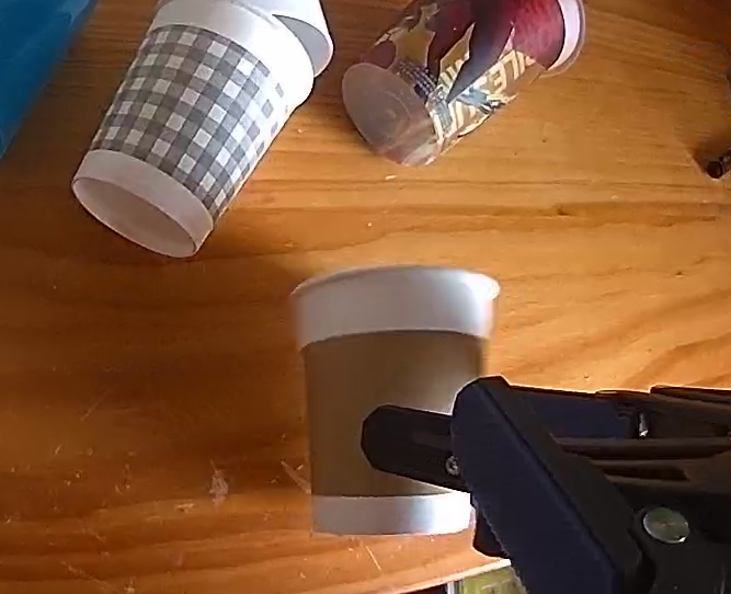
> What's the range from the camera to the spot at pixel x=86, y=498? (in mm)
Relative to the camera, the spot at pixel x=86, y=498 sits at a depth of 214 mm.
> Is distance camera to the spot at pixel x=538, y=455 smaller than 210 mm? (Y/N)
Y
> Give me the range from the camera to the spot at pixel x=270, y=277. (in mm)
From the look of it, the spot at pixel x=270, y=277 is 270 mm from the camera.
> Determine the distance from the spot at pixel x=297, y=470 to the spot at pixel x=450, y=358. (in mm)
A string stretched from the spot at pixel x=297, y=470 to the spot at pixel x=450, y=358 would measure 86 mm.
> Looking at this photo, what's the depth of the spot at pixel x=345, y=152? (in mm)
Measured from the camera, the spot at pixel x=345, y=152 is 306 mm away.
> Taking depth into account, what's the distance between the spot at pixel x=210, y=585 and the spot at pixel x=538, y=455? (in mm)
The estimated distance from the spot at pixel x=538, y=455 to the spot at pixel x=210, y=585 is 170 mm.
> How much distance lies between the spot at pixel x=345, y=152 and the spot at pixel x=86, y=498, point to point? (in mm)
A string stretched from the spot at pixel x=345, y=152 to the spot at pixel x=86, y=498 would measure 187 mm.
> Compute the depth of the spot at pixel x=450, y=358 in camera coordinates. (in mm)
Measured from the camera, the spot at pixel x=450, y=358 is 199 mm away.
